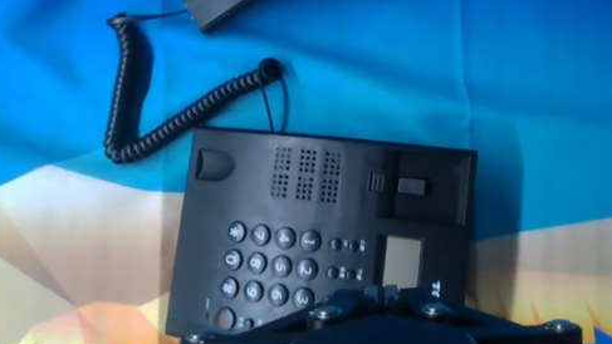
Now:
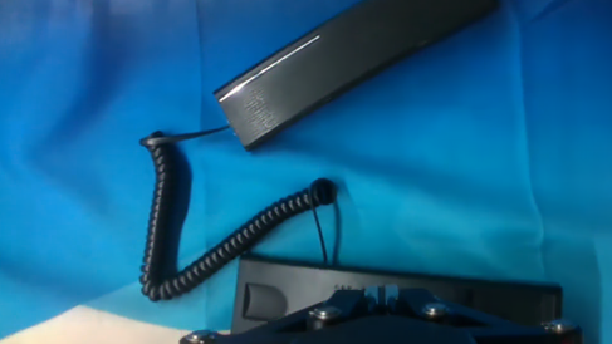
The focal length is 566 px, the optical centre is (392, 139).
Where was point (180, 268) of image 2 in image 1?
[140, 134]
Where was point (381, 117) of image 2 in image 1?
[327, 7]
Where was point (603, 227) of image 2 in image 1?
[527, 113]
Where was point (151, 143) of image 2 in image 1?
[116, 22]
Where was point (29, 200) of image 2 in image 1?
[7, 72]
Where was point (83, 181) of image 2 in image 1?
[55, 56]
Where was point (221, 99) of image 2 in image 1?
out of view
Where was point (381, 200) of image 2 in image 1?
[325, 82]
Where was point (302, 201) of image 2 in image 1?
[252, 79]
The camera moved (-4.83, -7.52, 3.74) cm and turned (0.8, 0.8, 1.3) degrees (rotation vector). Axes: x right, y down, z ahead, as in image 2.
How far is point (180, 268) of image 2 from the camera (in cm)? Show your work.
Match in image 1: (140, 134)
Lens distortion: small
With the camera's turn undone = (140, 134) rotated by (-0.8, -0.8, -1.3) degrees = (131, 148)
Shift in y = 148 - 268 = -120 px
Pixels from centre = 148 - 139 = 9 px
Depth = (focal length * move down - pixels from centre * move ahead) / shift = (566 * (-7.52) - 9 * 3.74) / (-120) = (-4256.32 - 33.66) / (-120) = -4289.98 / (-120) = 35.7 cm
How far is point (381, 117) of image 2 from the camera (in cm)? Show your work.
Match in image 1: (327, 7)
Lens distortion: small
With the camera's turn undone = (327, 7) rotated by (-0.8, -0.8, -1.3) degrees = (316, 17)
Shift in y = 17 - 117 = -100 px
Pixels from centre = 17 - 139 = -122 px
Depth = (focal length * move down - pixels from centre * move ahead) / shift = (566 * (-7.52) - (-122) * 3.74) / (-100) = (-4256.32 - (-456.28)) / (-100) = -3800.04 / (-100) = 38.0 cm
